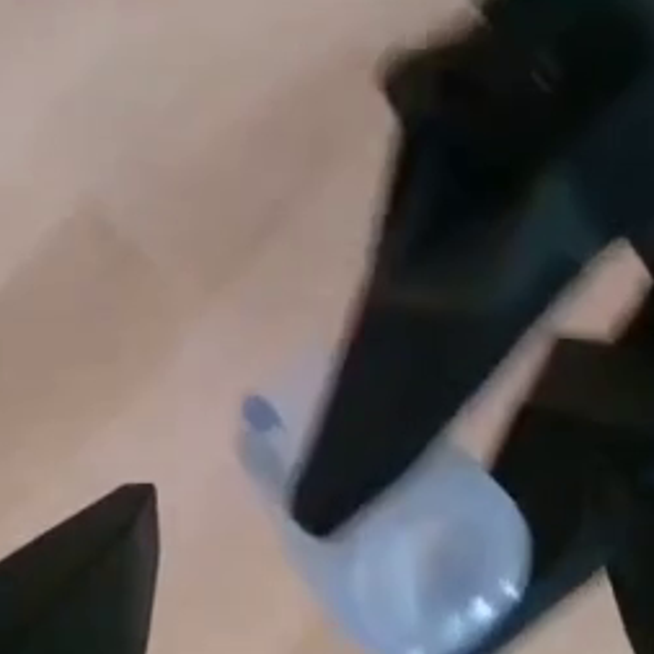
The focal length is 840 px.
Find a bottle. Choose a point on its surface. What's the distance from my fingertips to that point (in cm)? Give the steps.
Where the fingertips would meet: at (385, 531), depth ≈ 10.9 cm
Bottle: at (414, 575), depth ≈ 12.1 cm
Ahead = object depth − fingertip depth = 12.1 − 10.9 = 1.2 cm
Right of the fingertips ≈ 0.6 cm
Down from the fingertips ≈ 0.9 cm
Distance = √(ahead² + right² + down²) = √(1.2² + 0.6² + 0.9²) = 1.6 cm
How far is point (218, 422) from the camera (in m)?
0.257
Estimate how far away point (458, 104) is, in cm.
13.5
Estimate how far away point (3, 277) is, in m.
0.231
